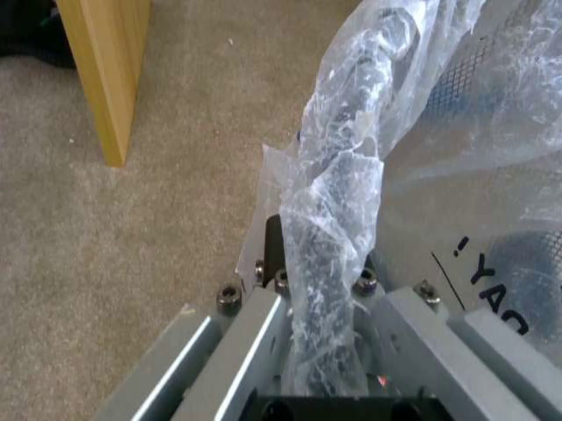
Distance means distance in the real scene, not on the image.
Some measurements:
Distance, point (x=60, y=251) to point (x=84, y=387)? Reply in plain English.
They're about 5 inches apart.
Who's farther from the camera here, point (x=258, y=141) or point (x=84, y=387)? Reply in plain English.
My answer is point (x=258, y=141).
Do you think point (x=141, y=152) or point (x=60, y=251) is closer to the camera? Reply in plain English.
Point (x=60, y=251) is nearer the lens.
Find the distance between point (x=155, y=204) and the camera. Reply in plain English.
I'd estimate 17 inches.
